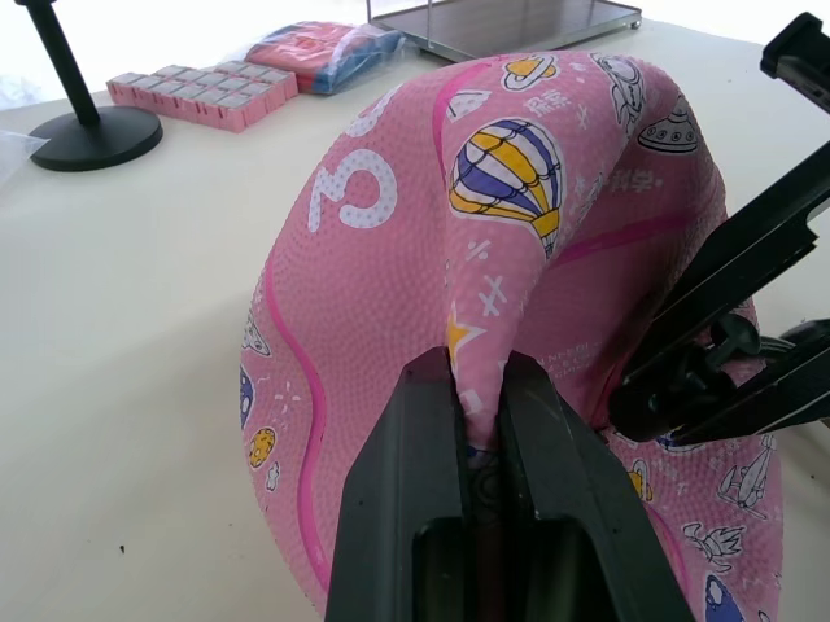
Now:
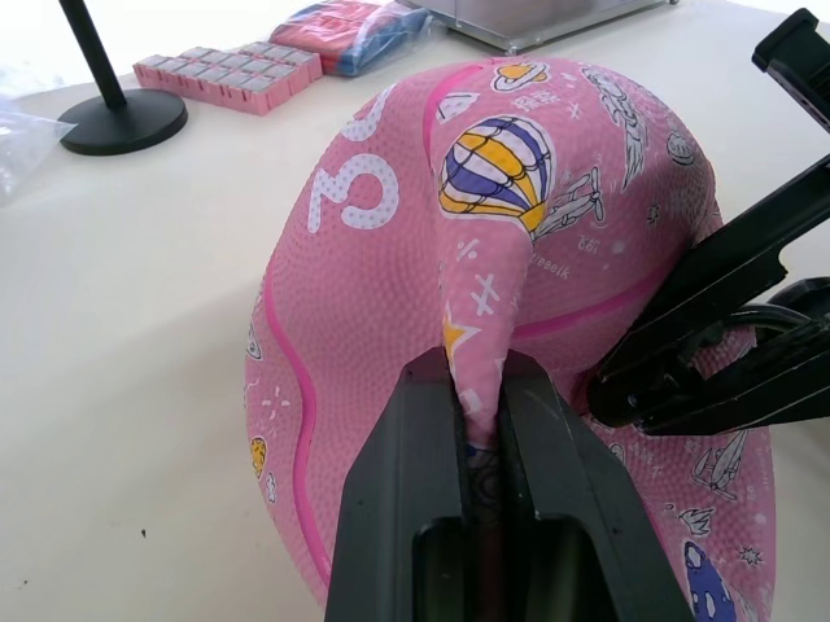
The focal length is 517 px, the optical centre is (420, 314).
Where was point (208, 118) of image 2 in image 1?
[183, 135]
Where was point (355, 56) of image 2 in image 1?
[331, 75]
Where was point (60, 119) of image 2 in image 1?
[31, 134]
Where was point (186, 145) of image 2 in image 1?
[161, 162]
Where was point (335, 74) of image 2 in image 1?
[310, 92]
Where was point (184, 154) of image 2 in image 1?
[160, 170]
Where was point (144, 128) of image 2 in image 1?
[118, 145]
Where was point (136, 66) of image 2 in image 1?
[110, 84]
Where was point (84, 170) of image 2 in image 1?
[57, 186]
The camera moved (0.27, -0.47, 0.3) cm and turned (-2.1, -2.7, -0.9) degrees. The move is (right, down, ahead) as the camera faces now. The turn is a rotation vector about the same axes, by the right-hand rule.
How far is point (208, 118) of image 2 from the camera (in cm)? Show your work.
Same point in image 1: (183, 135)
Lens distortion: small
With the camera's turn undone = (183, 135) rotated by (2.1, 2.7, 0.9) degrees = (212, 114)
Parallax in x = 212 - 208 = 4 px, too small to triangulate
Estimated depth ~ 42.2 cm
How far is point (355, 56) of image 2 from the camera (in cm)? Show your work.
Same point in image 1: (331, 75)
Lens distortion: small
With the camera's turn undone = (331, 75) rotated by (2.1, 2.7, 0.9) degrees = (358, 52)
Parallax in y = 52 - 56 = -4 px, too small to triangulate
Estimated depth ~ 45.7 cm
